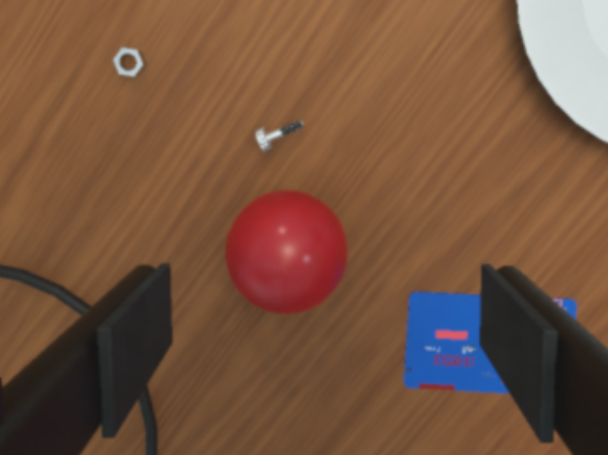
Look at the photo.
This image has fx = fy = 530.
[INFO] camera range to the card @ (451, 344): 29 cm
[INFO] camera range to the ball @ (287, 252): 22 cm
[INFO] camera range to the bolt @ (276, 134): 26 cm
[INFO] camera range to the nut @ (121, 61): 25 cm
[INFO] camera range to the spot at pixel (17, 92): 27 cm
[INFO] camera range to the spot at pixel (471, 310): 29 cm
